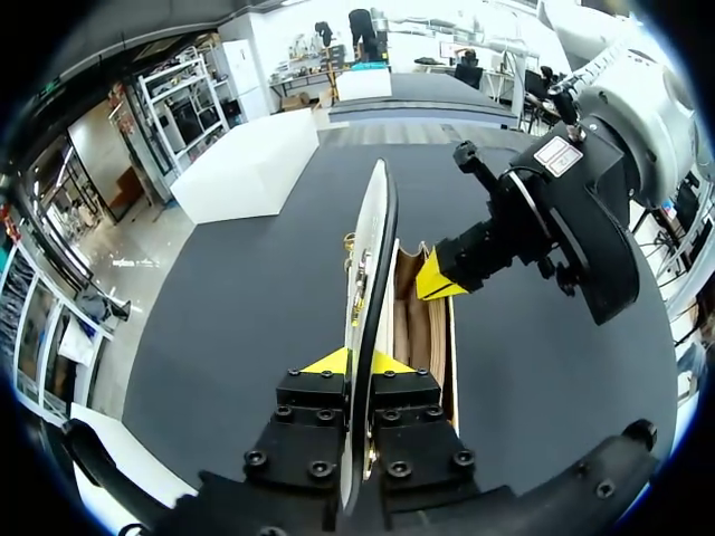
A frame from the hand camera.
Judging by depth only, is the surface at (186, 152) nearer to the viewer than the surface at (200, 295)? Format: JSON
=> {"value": false}
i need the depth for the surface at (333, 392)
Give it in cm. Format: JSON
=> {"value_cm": 7.7}
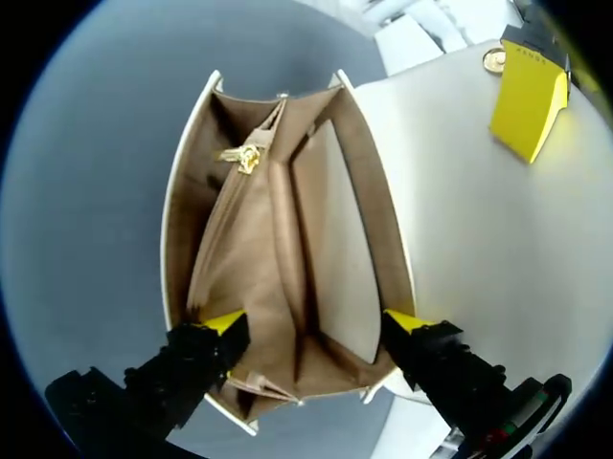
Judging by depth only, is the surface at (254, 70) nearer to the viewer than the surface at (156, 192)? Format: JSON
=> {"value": false}
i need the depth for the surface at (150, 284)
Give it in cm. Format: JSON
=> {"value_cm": 12.5}
